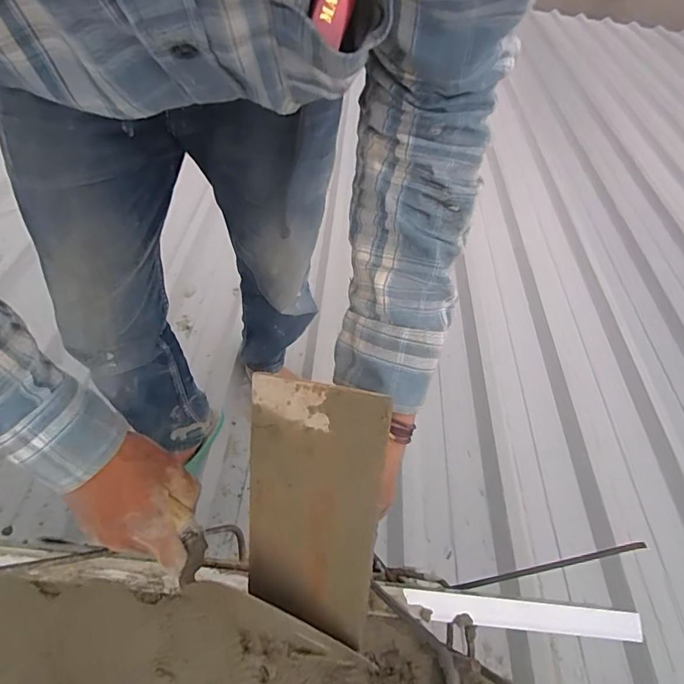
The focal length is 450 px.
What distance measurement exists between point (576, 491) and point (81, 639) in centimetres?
97.6

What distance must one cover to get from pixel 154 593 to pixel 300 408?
0.934 feet

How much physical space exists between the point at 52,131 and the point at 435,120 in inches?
13.68

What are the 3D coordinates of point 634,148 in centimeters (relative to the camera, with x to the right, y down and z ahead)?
(148.5, -98.5, 229.3)

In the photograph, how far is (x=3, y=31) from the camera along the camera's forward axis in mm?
209

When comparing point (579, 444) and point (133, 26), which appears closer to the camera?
point (133, 26)

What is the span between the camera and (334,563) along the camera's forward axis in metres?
0.32

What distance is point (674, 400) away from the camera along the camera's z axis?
3.937ft

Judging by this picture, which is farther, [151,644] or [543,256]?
[543,256]

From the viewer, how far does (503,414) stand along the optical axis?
3.624ft

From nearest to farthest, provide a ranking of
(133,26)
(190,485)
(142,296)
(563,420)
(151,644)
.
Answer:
(133,26), (190,485), (151,644), (142,296), (563,420)

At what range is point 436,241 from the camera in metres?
0.30

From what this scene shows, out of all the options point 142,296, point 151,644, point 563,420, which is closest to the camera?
point 151,644

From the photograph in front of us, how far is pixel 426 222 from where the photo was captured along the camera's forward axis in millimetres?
297

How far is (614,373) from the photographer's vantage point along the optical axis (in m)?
1.25

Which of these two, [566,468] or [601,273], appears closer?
[566,468]

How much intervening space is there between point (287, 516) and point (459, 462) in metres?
0.79

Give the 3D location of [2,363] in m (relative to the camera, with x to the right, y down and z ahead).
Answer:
(-0.219, 0.014, 0.291)

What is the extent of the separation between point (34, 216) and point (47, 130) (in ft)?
0.31

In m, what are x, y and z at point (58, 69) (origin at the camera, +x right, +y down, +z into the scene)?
(-0.149, -0.143, 0.236)

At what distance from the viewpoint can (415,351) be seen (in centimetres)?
30.8

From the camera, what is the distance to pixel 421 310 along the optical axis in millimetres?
309

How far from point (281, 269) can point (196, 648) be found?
45.1cm
